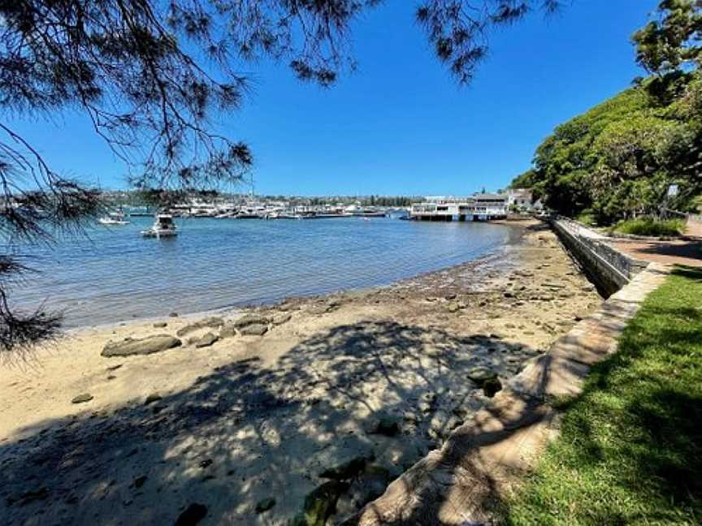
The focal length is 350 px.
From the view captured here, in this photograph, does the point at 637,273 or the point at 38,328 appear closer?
the point at 38,328

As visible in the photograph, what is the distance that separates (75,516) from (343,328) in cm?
608

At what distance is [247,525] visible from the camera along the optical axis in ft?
10.0

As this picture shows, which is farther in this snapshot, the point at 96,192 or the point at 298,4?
the point at 298,4

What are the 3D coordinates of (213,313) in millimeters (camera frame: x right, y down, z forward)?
(-4361, 1608, 10930)

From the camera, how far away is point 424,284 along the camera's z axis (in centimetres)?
1491

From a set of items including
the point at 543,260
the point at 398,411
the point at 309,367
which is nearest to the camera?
the point at 398,411

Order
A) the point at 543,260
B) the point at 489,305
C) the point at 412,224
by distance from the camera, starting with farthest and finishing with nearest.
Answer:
the point at 412,224 > the point at 543,260 > the point at 489,305

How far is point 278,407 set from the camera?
507 centimetres

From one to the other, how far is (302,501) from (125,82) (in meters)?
4.02

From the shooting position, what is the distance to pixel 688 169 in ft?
34.5

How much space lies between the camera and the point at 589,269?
1402 centimetres

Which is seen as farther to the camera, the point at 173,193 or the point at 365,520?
the point at 173,193

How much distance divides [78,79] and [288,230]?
2043 inches

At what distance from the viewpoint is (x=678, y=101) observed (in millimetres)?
9703

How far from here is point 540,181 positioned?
41562 mm

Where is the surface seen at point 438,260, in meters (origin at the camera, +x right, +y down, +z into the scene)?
(5.79, -0.19, 22.89)

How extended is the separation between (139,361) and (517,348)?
769 cm

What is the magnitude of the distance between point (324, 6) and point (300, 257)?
20.9 metres

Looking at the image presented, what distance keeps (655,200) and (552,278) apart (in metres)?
9.26

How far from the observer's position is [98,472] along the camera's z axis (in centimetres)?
392

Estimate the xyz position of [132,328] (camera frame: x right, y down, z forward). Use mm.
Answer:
(-6029, 1807, 9539)

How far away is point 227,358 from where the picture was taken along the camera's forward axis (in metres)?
7.12
